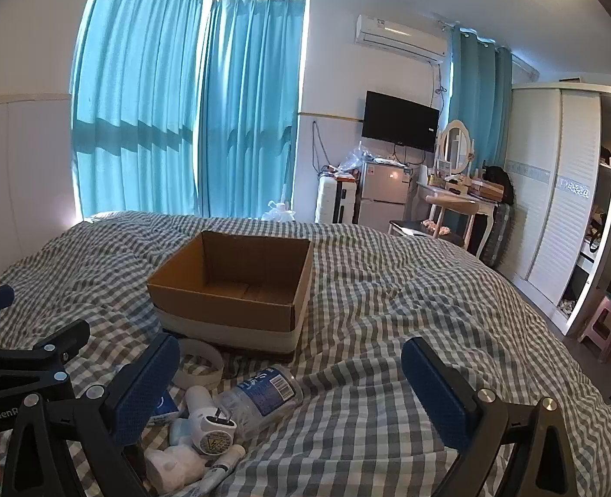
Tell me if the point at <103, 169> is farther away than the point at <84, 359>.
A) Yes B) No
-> A)
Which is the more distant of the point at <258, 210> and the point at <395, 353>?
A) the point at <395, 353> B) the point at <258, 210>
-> B)
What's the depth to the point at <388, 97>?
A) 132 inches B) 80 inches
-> B)
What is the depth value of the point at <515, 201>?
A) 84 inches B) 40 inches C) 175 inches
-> A)
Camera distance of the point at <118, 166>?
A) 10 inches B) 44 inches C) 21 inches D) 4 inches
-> B)
